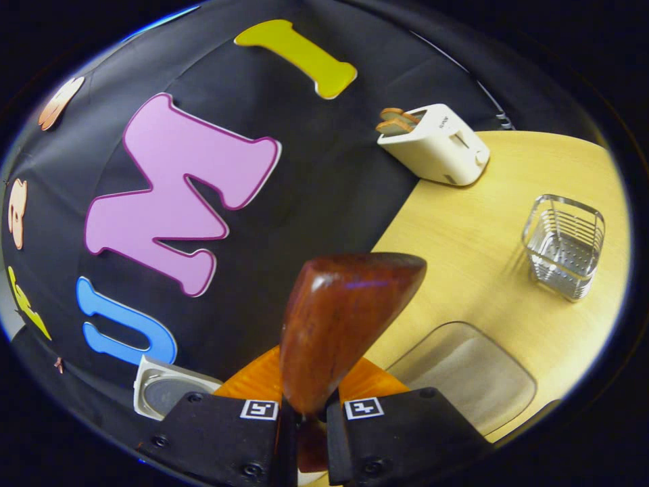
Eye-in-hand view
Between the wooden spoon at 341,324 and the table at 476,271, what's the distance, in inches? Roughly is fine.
13 in
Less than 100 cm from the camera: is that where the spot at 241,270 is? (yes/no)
yes
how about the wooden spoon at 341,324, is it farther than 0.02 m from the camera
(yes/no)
yes
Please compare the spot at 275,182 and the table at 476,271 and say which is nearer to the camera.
the table at 476,271
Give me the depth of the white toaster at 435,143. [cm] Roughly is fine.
30 cm
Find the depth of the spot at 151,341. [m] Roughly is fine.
0.31 m
